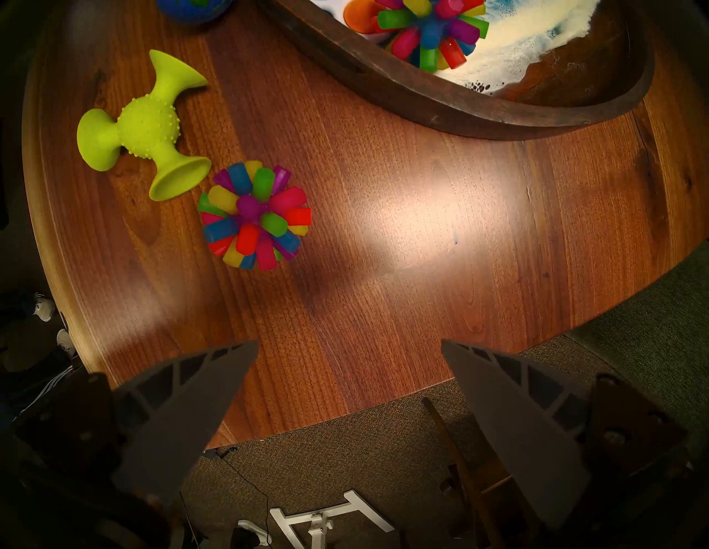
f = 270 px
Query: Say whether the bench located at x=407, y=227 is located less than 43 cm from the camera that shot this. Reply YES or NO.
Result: YES
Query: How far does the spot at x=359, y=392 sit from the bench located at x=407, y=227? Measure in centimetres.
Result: Roughly 16.1 cm.
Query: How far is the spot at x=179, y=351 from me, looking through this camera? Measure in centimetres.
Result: It's 24.0 cm away.
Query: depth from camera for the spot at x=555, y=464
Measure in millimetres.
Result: That's 49 mm.
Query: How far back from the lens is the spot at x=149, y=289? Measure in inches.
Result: I'd say 8.9 in.
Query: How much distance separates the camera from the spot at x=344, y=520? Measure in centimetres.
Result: Close to 127.7 cm.
